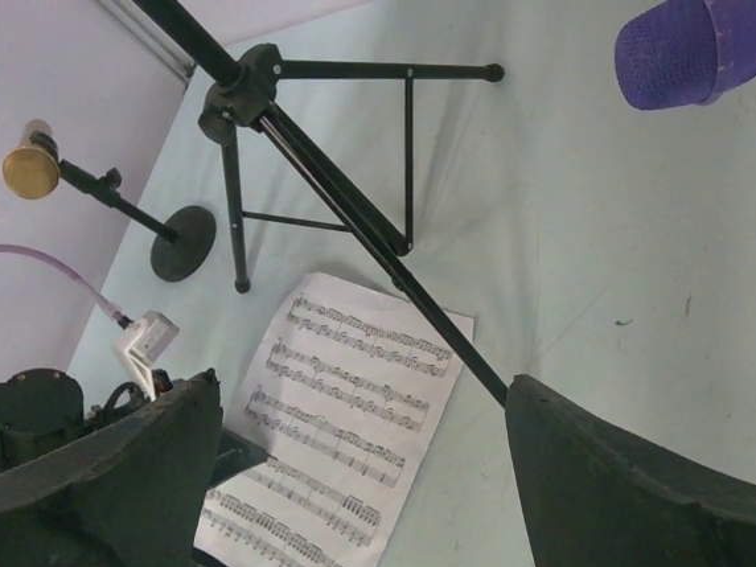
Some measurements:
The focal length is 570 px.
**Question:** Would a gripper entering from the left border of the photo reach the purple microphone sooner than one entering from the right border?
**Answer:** No.

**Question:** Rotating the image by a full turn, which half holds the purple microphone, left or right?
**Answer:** Right.

